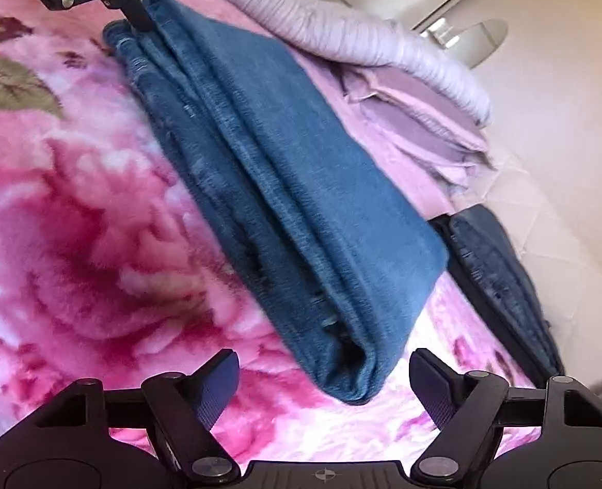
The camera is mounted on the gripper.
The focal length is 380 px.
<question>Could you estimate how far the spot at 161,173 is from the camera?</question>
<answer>The estimated depth of the spot at 161,173 from the camera is 21.1 centimetres.</answer>
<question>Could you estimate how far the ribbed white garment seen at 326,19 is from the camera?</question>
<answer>The estimated depth of the ribbed white garment seen at 326,19 from the camera is 82.1 centimetres.</answer>
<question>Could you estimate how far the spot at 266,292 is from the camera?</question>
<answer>The estimated depth of the spot at 266,292 from the camera is 20.8 centimetres.</answer>
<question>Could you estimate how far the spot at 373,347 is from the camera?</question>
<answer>The estimated depth of the spot at 373,347 from the camera is 19.9 centimetres.</answer>
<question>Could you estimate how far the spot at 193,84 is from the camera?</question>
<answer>The estimated depth of the spot at 193,84 from the camera is 22.4 centimetres.</answer>
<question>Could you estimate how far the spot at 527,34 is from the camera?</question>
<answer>The estimated depth of the spot at 527,34 from the camera is 124.5 centimetres.</answer>
